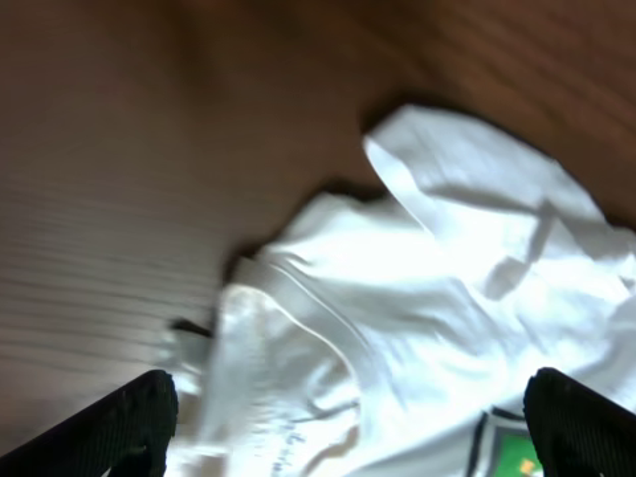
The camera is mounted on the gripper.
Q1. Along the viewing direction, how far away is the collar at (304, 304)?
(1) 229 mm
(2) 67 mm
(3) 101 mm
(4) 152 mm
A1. 1

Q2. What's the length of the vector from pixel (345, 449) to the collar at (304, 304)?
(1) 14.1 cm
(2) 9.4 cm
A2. 2

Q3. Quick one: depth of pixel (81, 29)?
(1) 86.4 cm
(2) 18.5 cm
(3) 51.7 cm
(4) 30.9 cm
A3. 2

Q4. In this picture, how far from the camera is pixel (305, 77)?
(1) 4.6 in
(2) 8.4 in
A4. 2

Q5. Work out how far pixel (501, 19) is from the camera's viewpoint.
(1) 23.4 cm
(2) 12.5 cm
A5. 1

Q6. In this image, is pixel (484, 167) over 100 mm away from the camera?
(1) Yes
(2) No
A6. 1

